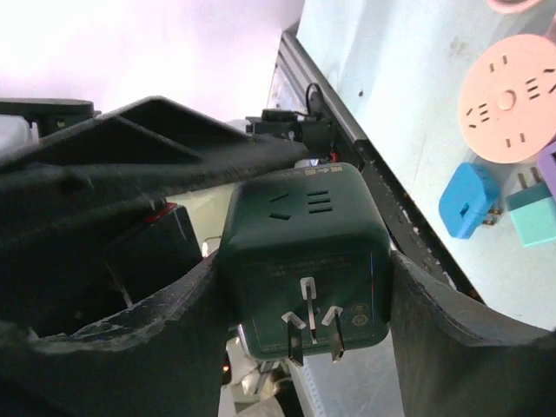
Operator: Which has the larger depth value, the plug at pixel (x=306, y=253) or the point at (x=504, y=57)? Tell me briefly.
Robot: The point at (x=504, y=57) is the more distant one.
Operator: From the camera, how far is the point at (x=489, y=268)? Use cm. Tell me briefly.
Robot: Somewhere near 34.5 cm.
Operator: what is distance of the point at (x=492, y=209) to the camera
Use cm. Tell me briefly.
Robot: 33.3 cm.
